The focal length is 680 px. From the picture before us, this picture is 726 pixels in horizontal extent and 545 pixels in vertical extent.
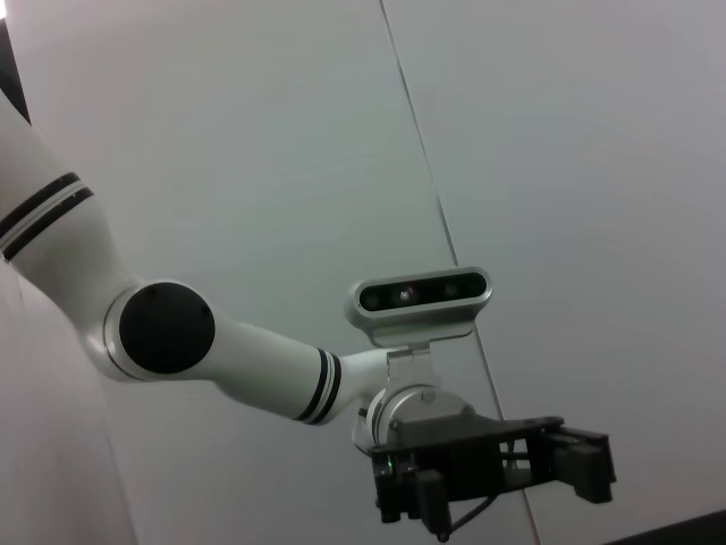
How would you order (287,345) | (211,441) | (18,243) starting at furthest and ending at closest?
(211,441) → (287,345) → (18,243)

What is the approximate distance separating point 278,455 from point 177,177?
0.995ft

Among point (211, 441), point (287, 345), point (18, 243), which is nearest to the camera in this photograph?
point (18, 243)

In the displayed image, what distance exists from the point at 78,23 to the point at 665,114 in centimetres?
62.3

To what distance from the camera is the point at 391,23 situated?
735 mm

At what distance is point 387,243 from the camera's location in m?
0.716

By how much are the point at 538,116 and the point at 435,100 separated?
0.363 ft

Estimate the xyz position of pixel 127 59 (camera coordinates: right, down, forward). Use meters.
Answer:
(-0.253, -0.224, 0.721)

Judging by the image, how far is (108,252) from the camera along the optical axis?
1.431 feet

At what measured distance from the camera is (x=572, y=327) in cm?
71.6

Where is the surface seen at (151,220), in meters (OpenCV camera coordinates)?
(-0.225, -0.056, 0.709)

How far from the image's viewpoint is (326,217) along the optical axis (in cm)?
71.6

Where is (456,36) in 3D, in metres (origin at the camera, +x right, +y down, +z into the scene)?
(0.091, -0.253, 0.735)

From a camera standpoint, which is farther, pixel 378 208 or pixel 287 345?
pixel 378 208

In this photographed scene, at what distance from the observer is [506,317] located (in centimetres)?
71.4

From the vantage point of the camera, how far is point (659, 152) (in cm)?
73.2

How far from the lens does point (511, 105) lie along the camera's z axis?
0.732m

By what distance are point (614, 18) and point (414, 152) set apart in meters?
0.259

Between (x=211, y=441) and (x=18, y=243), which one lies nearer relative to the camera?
(x=18, y=243)

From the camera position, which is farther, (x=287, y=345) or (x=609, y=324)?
(x=609, y=324)

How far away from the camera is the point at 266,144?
2.361 ft

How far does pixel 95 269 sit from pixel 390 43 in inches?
17.03

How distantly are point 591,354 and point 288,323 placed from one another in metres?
0.315
